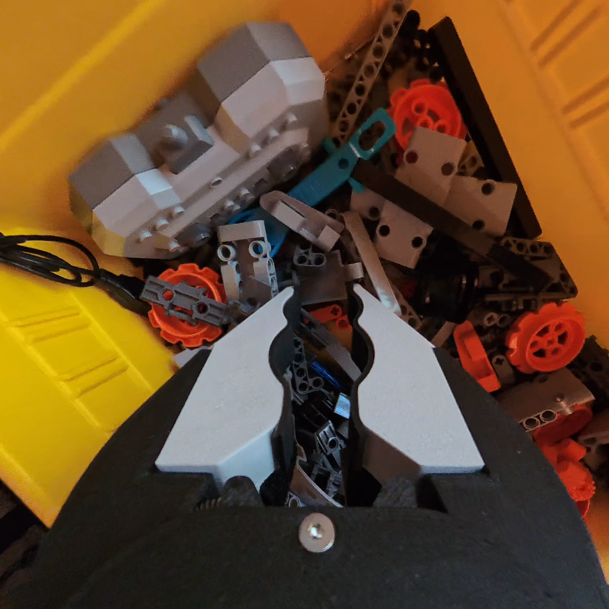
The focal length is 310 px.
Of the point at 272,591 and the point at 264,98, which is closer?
the point at 272,591

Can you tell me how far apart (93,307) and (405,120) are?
0.165m

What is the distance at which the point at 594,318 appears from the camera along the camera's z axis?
0.476ft

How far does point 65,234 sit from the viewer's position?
0.148m

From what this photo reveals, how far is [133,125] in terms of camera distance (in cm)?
12.2

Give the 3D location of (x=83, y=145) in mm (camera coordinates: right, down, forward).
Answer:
(-76, -55, 117)

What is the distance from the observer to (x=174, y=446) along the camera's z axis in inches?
2.71

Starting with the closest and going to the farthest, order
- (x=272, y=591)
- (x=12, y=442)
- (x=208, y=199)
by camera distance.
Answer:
(x=272, y=591) → (x=12, y=442) → (x=208, y=199)

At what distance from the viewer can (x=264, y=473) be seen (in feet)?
0.236

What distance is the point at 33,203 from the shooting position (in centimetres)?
12.7

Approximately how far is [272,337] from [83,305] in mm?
91

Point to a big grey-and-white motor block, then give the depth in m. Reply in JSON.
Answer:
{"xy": [204, 134], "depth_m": 0.108}

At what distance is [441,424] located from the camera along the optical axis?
0.224ft

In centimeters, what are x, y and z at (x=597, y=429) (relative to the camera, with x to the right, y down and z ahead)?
(14.1, 6.0, 13.7)

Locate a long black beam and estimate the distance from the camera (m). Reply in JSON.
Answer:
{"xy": [485, 122], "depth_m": 0.133}

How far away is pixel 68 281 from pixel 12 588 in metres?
1.708

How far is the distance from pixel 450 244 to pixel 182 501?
5.79 inches

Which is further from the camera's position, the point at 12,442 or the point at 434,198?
the point at 434,198

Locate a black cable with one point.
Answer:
[32,254]

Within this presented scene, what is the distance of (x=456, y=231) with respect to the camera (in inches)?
5.12

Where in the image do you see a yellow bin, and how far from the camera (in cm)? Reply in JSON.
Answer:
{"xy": [56, 66], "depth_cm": 9.2}

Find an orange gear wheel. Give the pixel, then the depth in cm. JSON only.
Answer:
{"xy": [187, 333], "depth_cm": 15.0}

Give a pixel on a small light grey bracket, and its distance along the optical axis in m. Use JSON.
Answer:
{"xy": [246, 256], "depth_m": 0.144}
